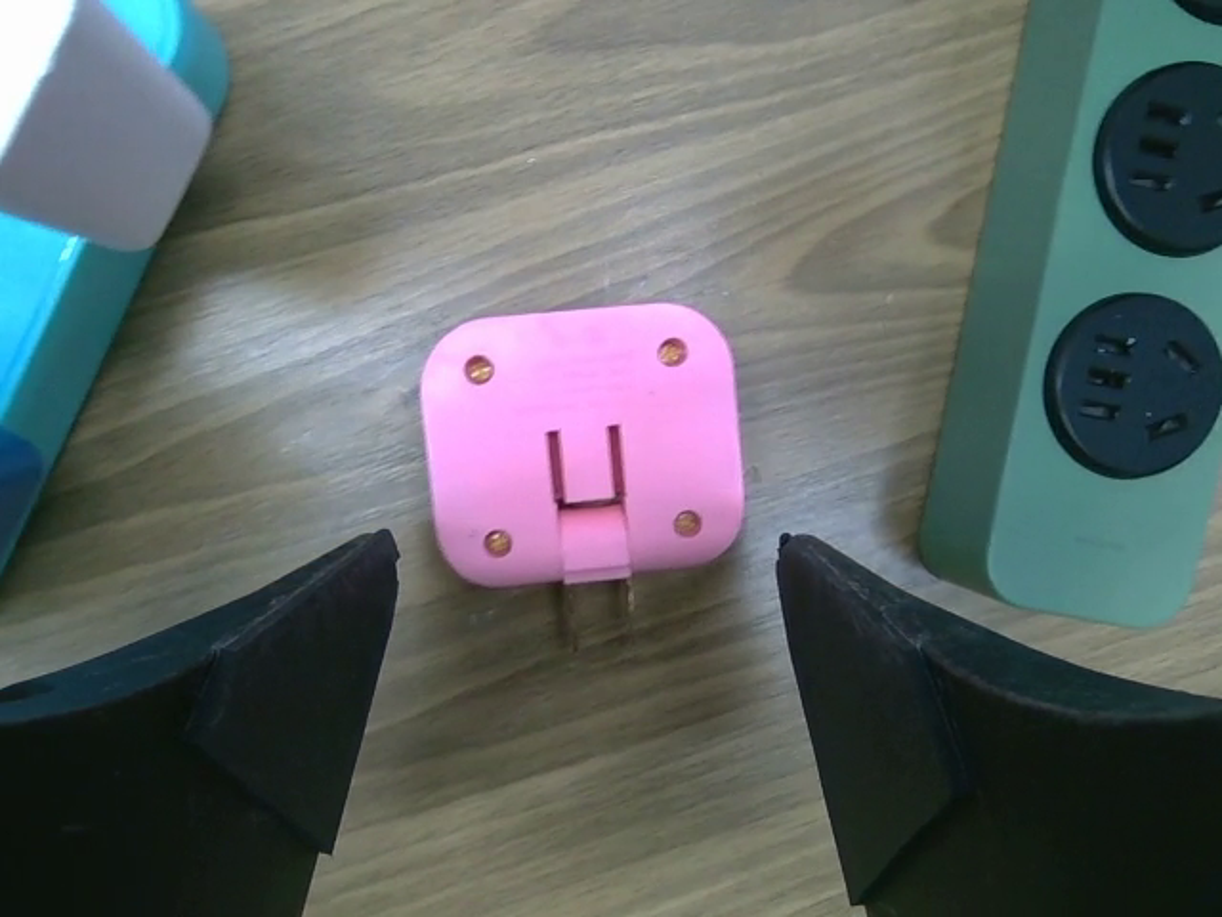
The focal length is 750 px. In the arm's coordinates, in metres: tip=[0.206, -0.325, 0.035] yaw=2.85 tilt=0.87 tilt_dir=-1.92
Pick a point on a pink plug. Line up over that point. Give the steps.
Pink plug: pixel (583, 469)
Spot straight below the gripper: (586, 547)
Gap right in the image: about -0.001 m
Gap up in the image: about 0.016 m
Image right, in the arm's axes = (cos(yaw), sin(yaw)) = (cos(2.85), sin(2.85)) = (-0.958, 0.287)
Image up, in the arm's axes = (-sin(yaw), cos(yaw)) = (-0.287, -0.958)
Move = gap right * image right + gap up * image up = -0.001 * (-0.958, 0.287) + 0.016 * (-0.287, -0.958) = (-0.004, -0.016) m
Goal = tip + move = (0.206, -0.325) + (-0.004, -0.016) = (0.202, -0.341) m
Distance to move = sqrt((-0.004)^2 + (-0.016)^2) = 0.016 m
Lined up to begin with (within 0.02 m)? 0.016 < 0.02, so yes
